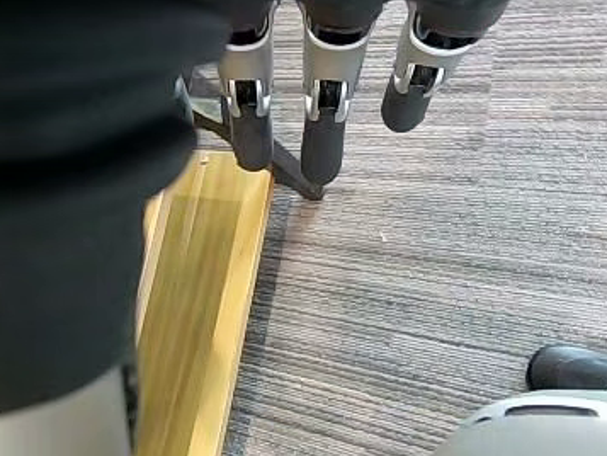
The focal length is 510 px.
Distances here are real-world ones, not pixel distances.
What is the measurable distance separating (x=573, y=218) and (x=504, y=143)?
105 millimetres

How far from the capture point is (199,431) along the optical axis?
540 mm

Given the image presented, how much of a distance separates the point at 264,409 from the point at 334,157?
50.5 centimetres

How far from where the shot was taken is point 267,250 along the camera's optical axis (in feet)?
2.144

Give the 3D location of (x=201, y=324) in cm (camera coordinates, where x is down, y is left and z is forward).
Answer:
(10.0, 10.9, 55.2)

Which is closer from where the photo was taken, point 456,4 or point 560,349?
point 456,4

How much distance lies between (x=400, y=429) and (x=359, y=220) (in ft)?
0.746

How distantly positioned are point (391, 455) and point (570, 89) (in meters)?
0.432

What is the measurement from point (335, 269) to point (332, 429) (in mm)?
173

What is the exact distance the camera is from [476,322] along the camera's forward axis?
0.555 metres

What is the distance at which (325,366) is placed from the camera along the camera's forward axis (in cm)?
60.4

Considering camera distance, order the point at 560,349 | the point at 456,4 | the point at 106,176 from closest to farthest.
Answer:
the point at 106,176 < the point at 456,4 < the point at 560,349

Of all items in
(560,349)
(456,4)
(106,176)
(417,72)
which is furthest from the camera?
(560,349)

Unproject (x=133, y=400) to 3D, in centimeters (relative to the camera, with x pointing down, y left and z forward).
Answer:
(2.4, 2.4, 7.3)

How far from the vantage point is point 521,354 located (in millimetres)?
536

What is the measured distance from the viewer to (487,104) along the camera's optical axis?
58.5 cm

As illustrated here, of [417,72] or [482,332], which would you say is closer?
[417,72]

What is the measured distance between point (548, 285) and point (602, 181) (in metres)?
0.119

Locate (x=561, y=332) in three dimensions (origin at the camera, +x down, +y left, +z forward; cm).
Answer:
(10.0, -25.1, 52.7)

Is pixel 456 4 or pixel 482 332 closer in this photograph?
pixel 456 4

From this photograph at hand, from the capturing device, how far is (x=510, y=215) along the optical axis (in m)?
0.559

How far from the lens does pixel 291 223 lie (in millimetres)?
648

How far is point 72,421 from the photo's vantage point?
0.194 ft
